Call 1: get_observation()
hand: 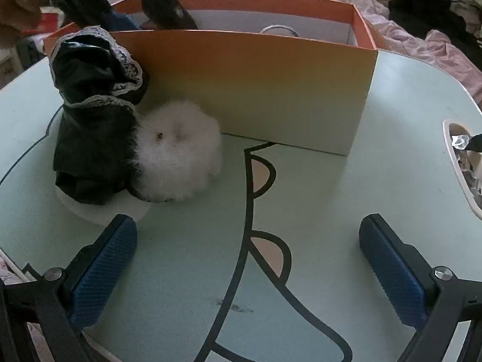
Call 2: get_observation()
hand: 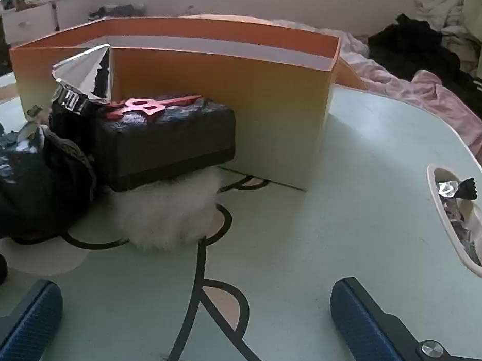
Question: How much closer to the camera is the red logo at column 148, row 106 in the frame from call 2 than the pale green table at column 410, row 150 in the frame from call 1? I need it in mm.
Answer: 27

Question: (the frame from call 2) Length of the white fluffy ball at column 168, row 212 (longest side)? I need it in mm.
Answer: 43

